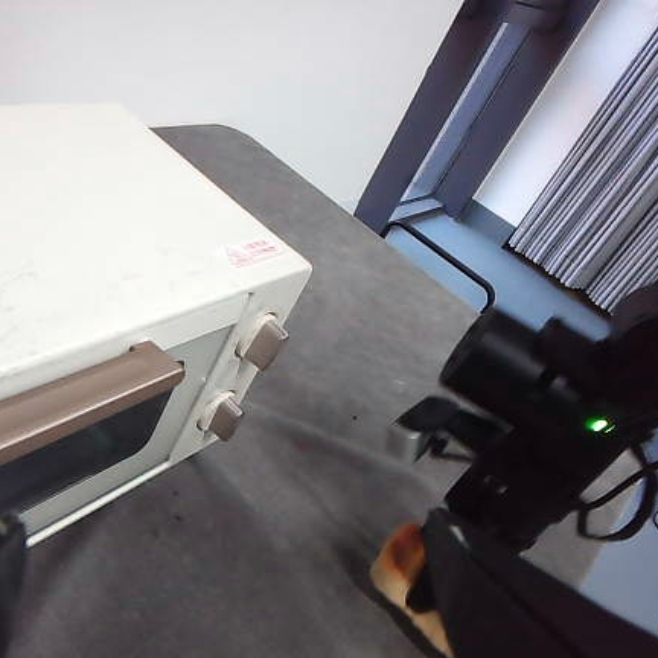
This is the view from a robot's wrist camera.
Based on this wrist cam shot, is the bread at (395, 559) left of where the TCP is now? no
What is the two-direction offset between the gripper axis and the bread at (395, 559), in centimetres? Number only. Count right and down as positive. [12.1, 23.9]
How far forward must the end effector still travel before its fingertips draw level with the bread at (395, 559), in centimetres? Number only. 32.1
